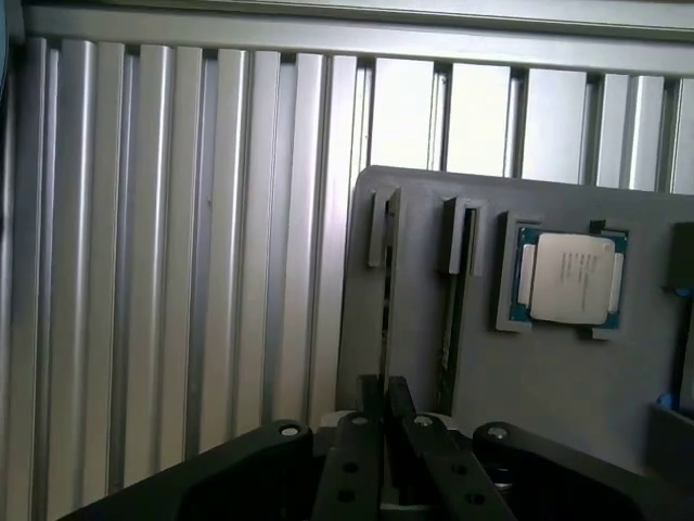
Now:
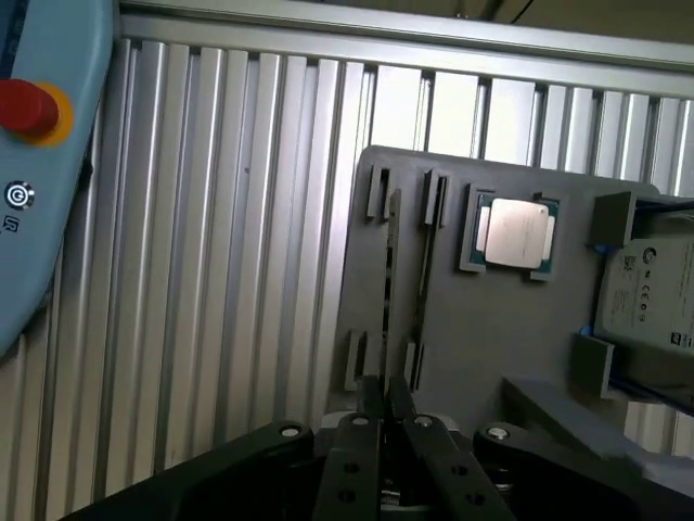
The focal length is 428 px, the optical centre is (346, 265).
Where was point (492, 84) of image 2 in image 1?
[529, 75]
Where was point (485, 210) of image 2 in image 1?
[528, 248]
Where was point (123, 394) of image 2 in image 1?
[57, 504]
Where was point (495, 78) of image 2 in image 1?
[532, 68]
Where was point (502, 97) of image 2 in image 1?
[543, 91]
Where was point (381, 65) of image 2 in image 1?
[379, 58]
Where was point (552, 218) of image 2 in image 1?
[620, 256]
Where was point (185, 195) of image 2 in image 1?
[129, 240]
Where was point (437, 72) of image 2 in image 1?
[455, 63]
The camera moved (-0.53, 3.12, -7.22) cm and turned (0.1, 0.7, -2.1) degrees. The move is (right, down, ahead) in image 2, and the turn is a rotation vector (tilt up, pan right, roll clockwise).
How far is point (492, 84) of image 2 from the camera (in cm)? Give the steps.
In image 1: (529, 75)
Lens distortion: small
Without the rotation = (529, 75) rotated by (-0.1, -0.7, 2.1) degrees = (529, 84)
Parallax in x = 529 - 492 = 37 px
Pixels from centre = 529 - 346 = 183 px
Depth = (focal length · move right - pixels from centre · move ahead) / parallax = (428 · (-0.53) - 183 · (-7.22)) / 37 = (-226.84 - (-1321.26)) / 37 = 1094.42 / 37 = 29.6 cm
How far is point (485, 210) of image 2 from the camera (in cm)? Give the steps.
In image 1: (528, 248)
Lens distortion: small
Without the rotation = (528, 248) rotated by (-0.1, -0.7, 2.1) degrees = (522, 255)
Parallax in y = 255 - 210 = 45 px
Pixels from centre = 255 - 265 = -10 px
Depth = (focal length · move down - pixels from centre · move ahead) / parallax = (428 · 3.12 - (-10) · (-7.22)) / 45 = (1335.36 - 72.2) / 45 = 1263.16 / 45 = 28.1 cm
